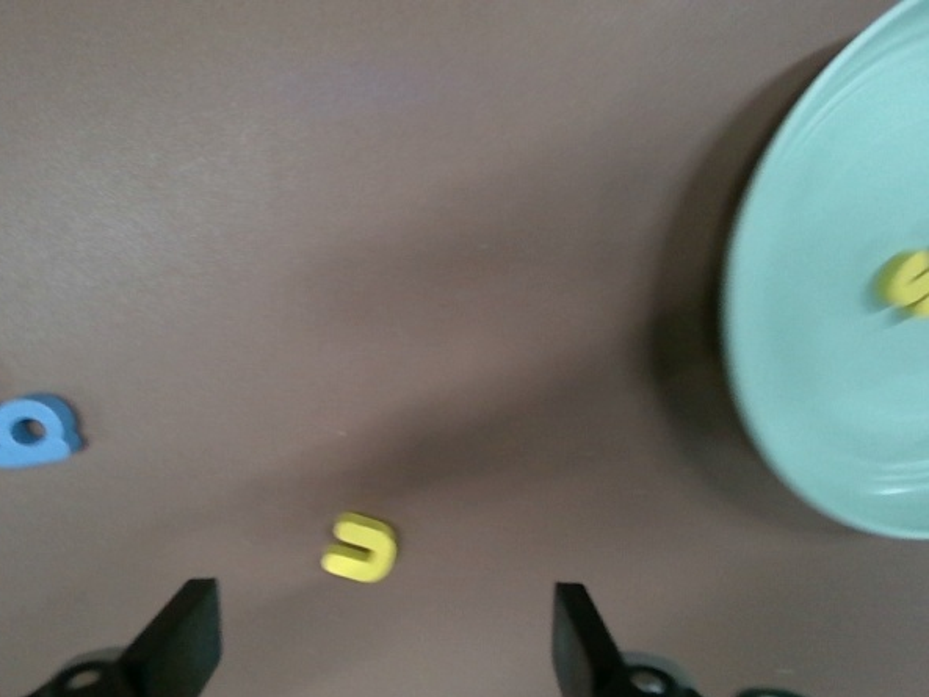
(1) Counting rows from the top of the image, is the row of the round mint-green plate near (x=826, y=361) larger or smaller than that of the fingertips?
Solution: smaller
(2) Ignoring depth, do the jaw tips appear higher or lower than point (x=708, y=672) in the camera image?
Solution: higher
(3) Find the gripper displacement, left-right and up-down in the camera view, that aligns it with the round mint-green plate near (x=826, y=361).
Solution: right by 163 mm / up by 58 mm
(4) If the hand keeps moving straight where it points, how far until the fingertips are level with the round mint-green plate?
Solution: 73 mm
